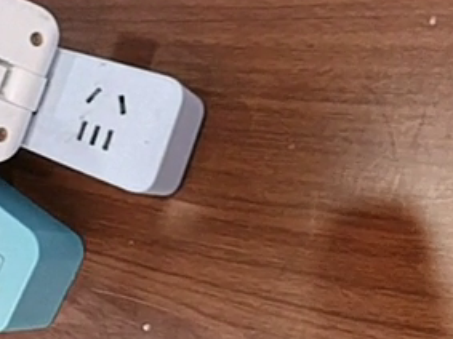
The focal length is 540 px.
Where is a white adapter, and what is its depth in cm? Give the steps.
Pixel: (116, 122)
Edge pixels: (45, 94), (193, 150)
Apparent size = sqrt((193 - 45)**2 + (150 - 94)**2) = 158 px
Physical size ~ 6.4 cm
Depth = focal length * physical size / apparent size = 540 * 6.4 / 158 = 21.9 cm
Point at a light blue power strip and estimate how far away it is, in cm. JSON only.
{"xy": [8, 263], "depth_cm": 20.3}
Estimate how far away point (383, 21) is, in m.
0.19
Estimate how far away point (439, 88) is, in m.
0.18
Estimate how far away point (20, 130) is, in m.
0.21
